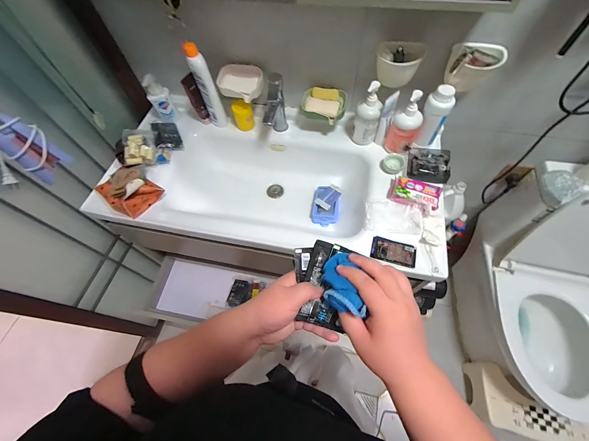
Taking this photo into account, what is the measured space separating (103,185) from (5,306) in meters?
0.424

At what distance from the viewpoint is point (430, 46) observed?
24.95 inches

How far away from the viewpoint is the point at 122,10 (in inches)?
32.06

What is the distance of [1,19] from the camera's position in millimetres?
588

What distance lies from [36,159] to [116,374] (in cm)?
63.4

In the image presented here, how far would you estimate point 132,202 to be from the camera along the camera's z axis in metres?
0.709

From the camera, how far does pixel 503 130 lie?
766 millimetres

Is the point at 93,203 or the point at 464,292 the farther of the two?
the point at 464,292

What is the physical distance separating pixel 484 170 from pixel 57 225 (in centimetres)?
138.1

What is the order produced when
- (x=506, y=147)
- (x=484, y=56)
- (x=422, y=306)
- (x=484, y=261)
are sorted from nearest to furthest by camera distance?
1. (x=484, y=56)
2. (x=506, y=147)
3. (x=484, y=261)
4. (x=422, y=306)

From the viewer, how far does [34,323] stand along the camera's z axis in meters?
1.294

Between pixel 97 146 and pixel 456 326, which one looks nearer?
pixel 97 146

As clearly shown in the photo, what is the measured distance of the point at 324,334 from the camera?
30.9cm

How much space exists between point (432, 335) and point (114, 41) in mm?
1755

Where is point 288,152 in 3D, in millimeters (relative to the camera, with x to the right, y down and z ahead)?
(-21, -240, 912)

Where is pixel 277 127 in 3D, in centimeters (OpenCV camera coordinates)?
(-5.7, -31.4, 87.0)

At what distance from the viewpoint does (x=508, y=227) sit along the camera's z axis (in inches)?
36.62

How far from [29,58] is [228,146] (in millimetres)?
535

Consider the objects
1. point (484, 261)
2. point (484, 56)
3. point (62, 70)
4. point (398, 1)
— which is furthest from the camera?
point (484, 261)

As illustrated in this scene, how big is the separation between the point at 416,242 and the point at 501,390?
87.3 centimetres

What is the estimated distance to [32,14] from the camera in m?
0.628

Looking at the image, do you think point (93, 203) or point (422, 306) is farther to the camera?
point (422, 306)

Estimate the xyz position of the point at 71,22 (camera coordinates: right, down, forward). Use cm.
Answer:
(-62.4, -55.6, 72.2)
